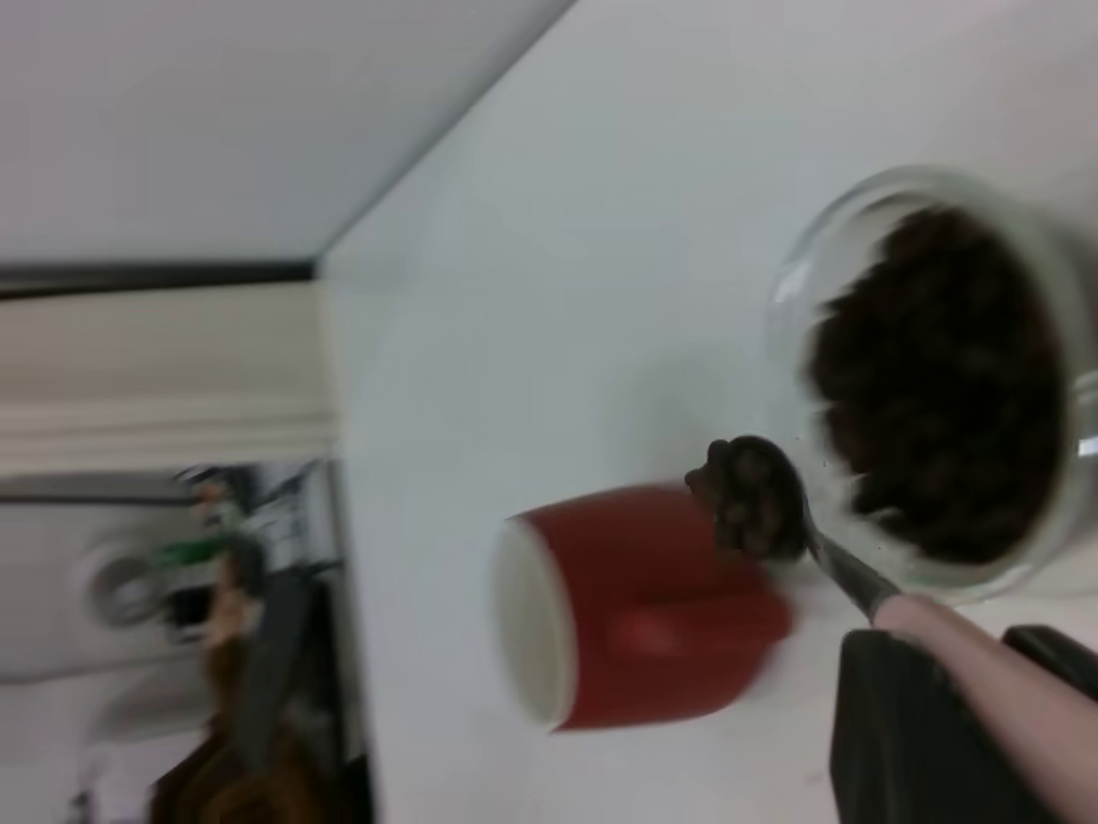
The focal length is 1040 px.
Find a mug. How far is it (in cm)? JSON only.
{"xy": [630, 625], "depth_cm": 33.8}
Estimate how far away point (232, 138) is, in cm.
66.1
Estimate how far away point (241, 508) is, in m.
1.99
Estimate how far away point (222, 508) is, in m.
2.18
